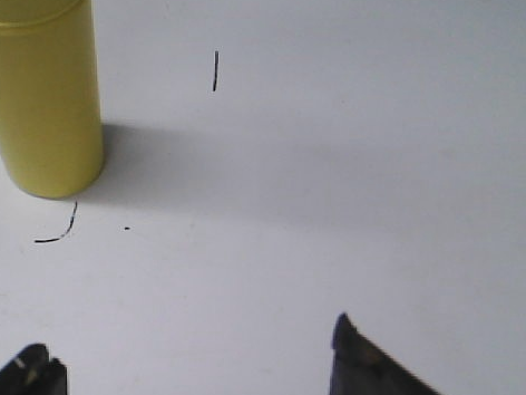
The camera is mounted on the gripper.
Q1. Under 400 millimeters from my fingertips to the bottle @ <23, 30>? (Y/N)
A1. Y

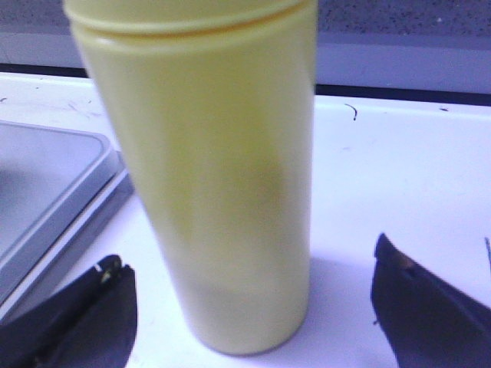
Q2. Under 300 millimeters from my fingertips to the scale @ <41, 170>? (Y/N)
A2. Y

